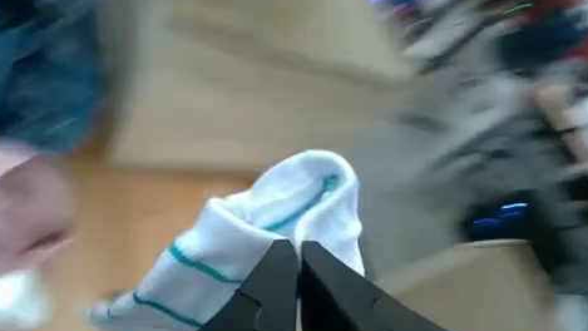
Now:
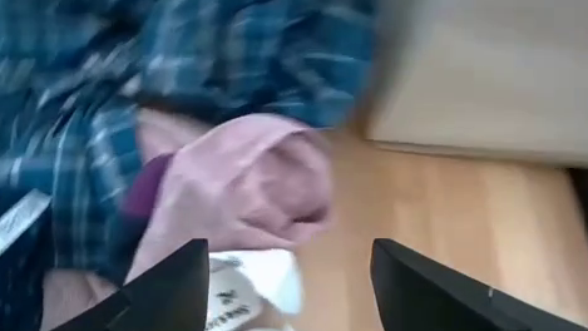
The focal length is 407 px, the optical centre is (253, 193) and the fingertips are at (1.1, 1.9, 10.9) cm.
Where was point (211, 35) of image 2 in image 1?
out of view
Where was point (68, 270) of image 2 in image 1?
out of view
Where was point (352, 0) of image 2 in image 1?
[79, 41]
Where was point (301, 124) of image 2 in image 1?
[32, 152]
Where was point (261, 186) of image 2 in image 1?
out of view
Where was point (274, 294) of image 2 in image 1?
[12, 315]
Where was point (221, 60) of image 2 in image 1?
out of view
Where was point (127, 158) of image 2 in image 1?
out of view
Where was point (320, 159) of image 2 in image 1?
[57, 184]
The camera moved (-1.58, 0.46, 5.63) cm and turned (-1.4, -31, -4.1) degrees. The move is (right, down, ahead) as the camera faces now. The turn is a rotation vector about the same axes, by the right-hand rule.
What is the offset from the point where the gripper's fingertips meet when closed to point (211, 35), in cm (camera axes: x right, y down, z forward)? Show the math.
Match in image 1: out of view, so can't triangulate
Depth ≈ 28.0 cm
Right of the camera = (x - centre x) × depth / focal length = (211 - 253) × 28.0 / 407 = -2.9 cm
Down from the camera = (y - centre y) × depth / focal length = (35 - 193) × 28.0 / 407 = -10.9 cm
From the fingertips = (right, down, depth) - fingertips = (-2.9, -10.9, 28.0) - (1.1, 1.9, 10.9) = (-4.0, -12.8, 17.1) cm
Would closing now pinch that exact spot? no
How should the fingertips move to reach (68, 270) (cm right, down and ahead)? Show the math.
Match in image 1: out of view, so can't triangulate
Depth ≈ 26.2 cm
Right of the camera = (x - centre x) × depth / focal length = (68 - 253) × 26.2 / 407 = -11.9 cm
Down from the camera = (y - centre y) × depth / focal length = (270 - 193) × 26.2 / 407 = 5.0 cm
From the fingertips = (right, down, depth) - fingertips = (-11.9, 5.0, 26.2) - (1.1, 1.9, 10.9) = (-13.0, 3.1, 15.3) cm
Would closing now pinch that exact spot? no
